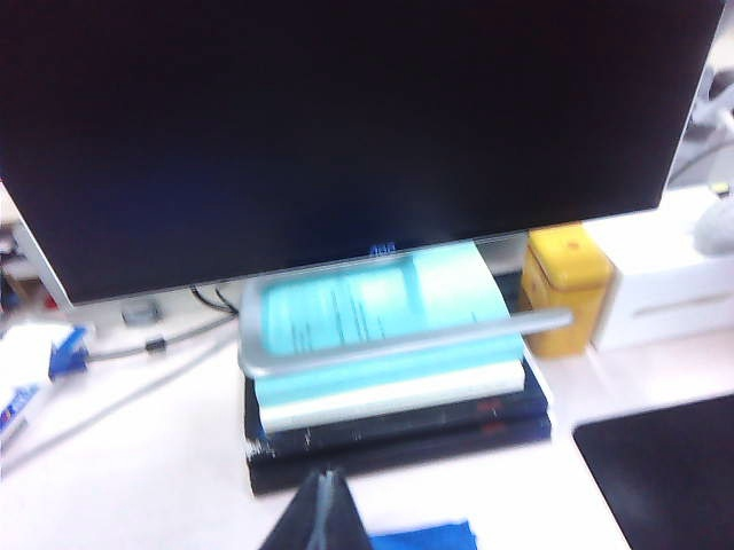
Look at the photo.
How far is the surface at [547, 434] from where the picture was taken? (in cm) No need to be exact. 51 cm
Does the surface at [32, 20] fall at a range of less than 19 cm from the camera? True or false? False
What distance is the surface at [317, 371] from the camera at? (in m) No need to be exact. 0.48 m
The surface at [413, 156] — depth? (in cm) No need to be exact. 41 cm
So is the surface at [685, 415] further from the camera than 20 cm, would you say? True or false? True
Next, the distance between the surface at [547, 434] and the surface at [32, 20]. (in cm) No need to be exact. 52 cm
